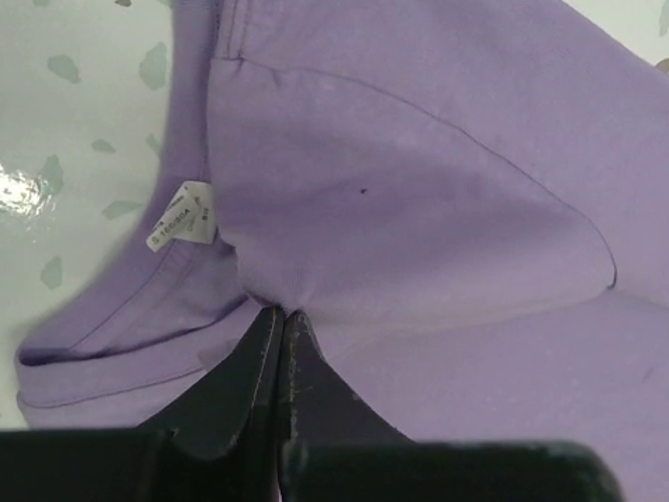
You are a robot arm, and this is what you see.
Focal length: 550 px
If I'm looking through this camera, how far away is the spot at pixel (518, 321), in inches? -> approximately 12.1 inches
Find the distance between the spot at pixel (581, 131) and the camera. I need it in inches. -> approximately 10.6 inches
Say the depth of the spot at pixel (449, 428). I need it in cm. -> approximately 31.8 centimetres
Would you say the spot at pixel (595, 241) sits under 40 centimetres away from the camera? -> yes
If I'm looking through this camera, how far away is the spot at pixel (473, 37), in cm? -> approximately 22.9 centimetres
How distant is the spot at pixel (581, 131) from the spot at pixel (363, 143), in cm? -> approximately 11.6 centimetres
